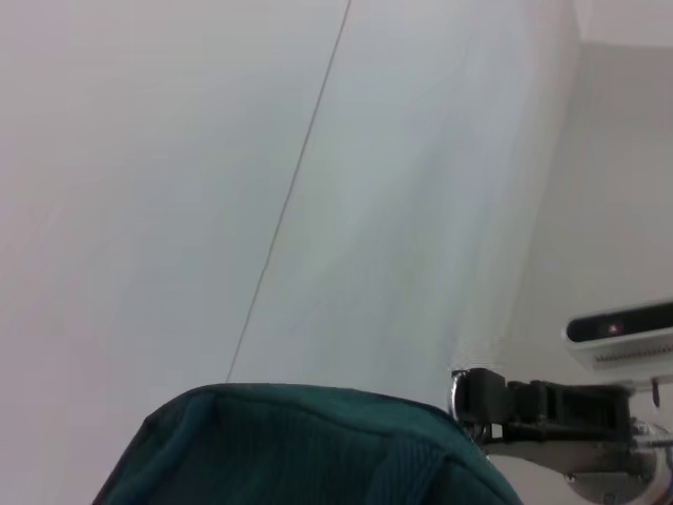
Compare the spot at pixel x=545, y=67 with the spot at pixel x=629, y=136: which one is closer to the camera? spot at pixel x=545, y=67
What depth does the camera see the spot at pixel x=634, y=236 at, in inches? 59.6
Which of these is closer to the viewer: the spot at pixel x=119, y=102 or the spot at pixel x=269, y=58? spot at pixel x=119, y=102
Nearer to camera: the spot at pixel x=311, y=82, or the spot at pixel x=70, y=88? spot at pixel x=70, y=88
